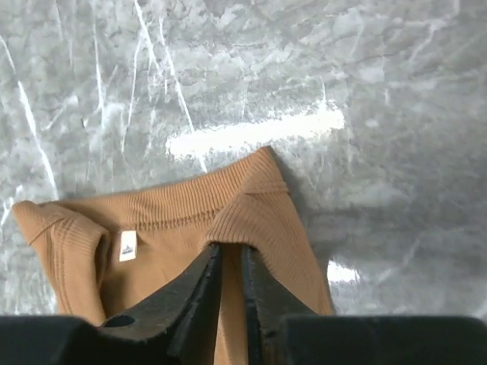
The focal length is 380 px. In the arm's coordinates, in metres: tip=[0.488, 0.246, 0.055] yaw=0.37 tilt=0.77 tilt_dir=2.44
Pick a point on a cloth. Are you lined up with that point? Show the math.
Cloth: pixel (237, 204)
Where the gripper would land, going straight down: (230, 252)
Gap right in the picture ≈ -0.003 m
Gap up in the picture ≈ 0.016 m
Picture right, in the arm's axes = (cos(yaw), sin(yaw)) = (cos(0.37), sin(0.37)) = (0.932, 0.362)
Picture up, in the arm's axes = (-sin(yaw), cos(yaw)) = (-0.362, 0.932)
Move = gap right × picture right + gap up × picture up = -0.003 × (0.932, 0.362) + 0.016 × (-0.362, 0.932) = (-0.009, 0.014) m
New position = tip + move = (0.488, 0.246) + (-0.009, 0.014) = (0.479, 0.260) m
Length of the move = √((-0.009)² + 0.014²) = 0.017 m
Lined up (within 0.02 m)? 0.017 < 0.02, so yes
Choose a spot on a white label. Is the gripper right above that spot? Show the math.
White label: pixel (127, 236)
Where the gripper would land, going straight down: (230, 252)
Gap right in the picture ≈ -0.075 m
Gap up in the picture ≈ -0.009 m, after correcting for the viewing angle (in raw pixels, the point is above the landing spot)
Picture right, in the arm's axes = (cos(yaw), sin(yaw)) = (cos(0.37), sin(0.37)) = (0.932, 0.362)
Picture up, in the arm's axes = (-sin(yaw), cos(yaw)) = (-0.362, 0.932)
Move = gap right × picture right + gap up × picture up = -0.075 × (0.932, 0.362) + (-0.009) × (-0.362, 0.932) = (-0.067, -0.036) m
New position = tip + move = (0.488, 0.246) + (-0.067, -0.036) = (0.421, 0.210) m
Length of the move = √((-0.067)² + (-0.036)²) = 0.076 m
Lined up (within 0.02 m)? 0.076 ≥ 0.02, so no
